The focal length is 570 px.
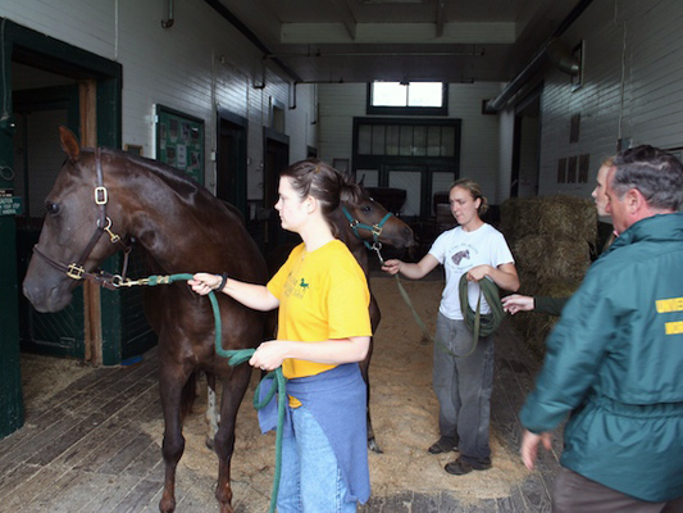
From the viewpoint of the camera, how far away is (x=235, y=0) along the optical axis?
6.56 metres

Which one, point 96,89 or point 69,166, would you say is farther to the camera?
point 96,89

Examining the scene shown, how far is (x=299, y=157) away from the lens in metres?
11.4

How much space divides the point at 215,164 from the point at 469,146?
10.2 m

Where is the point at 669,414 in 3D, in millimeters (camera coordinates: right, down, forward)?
(790, 381, 1370)

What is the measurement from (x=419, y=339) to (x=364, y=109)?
1040 centimetres

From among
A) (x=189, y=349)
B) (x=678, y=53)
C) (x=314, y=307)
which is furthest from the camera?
(x=678, y=53)

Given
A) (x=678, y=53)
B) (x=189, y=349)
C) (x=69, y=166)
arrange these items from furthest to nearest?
1. (x=678, y=53)
2. (x=189, y=349)
3. (x=69, y=166)

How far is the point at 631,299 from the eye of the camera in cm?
132

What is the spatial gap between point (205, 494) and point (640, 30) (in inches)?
199

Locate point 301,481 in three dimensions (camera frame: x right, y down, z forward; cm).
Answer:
(-12, 67, 168)

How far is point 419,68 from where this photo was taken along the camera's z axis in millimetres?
9811

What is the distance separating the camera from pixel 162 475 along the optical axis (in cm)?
285

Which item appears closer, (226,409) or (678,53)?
(226,409)

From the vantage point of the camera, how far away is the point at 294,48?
27.8 ft

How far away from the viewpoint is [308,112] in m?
12.4

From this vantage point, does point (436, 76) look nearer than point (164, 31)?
No

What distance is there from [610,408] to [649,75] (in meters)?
4.31

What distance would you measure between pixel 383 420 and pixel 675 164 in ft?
8.58

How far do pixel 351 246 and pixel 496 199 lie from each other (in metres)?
12.6

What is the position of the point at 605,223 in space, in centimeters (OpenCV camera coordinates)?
(280, -35, 602)

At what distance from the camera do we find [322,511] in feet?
5.40

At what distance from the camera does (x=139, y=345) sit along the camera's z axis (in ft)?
15.8
